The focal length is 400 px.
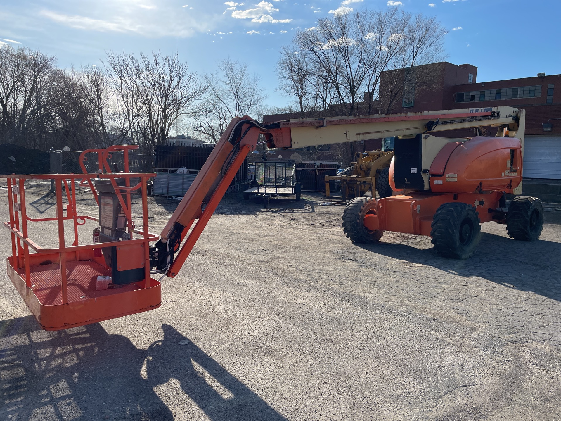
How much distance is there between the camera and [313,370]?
3744 millimetres

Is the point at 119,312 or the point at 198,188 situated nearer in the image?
the point at 119,312

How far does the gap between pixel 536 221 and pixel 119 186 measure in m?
10.1

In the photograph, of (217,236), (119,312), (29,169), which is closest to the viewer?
(119,312)

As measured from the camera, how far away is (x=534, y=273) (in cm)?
698

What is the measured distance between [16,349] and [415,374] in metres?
3.98

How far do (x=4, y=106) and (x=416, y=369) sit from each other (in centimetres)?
4418

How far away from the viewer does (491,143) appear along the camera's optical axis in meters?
8.73

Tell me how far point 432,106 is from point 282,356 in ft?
122

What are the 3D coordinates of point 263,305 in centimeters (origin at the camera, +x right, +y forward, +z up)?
(-22, 537, -129)

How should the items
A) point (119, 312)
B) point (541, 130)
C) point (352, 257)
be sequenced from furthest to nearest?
point (541, 130), point (352, 257), point (119, 312)

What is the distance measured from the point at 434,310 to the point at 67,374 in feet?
14.1

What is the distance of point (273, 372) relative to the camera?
12.2 feet

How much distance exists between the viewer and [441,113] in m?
8.22

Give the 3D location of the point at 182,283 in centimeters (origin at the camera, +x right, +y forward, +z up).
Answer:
(-155, 627, -115)

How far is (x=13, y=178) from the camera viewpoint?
14.7ft

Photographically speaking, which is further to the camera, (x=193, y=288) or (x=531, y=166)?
(x=531, y=166)

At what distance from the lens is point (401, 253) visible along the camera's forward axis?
837 centimetres

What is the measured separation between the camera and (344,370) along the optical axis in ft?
12.3

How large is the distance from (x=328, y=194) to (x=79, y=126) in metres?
20.3

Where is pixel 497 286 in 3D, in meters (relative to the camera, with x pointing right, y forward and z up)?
(3.41, 6.24, -1.20)

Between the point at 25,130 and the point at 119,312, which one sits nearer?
the point at 119,312

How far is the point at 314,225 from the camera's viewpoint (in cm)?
1223
